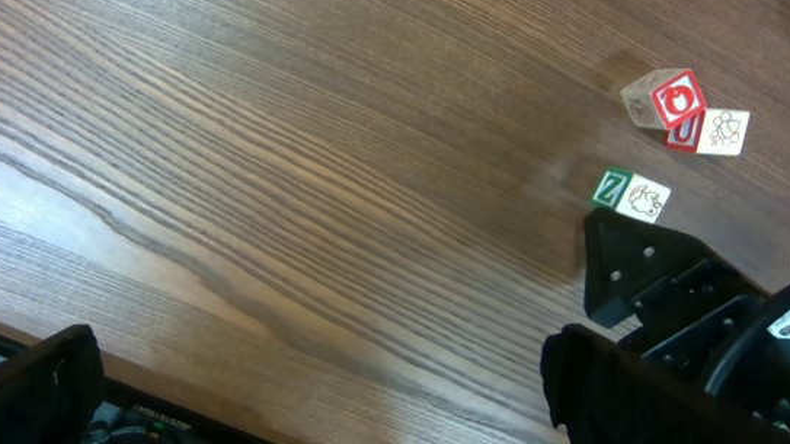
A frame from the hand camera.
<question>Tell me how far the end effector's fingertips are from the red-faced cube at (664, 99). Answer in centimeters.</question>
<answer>31.0 cm, roughly.</answer>
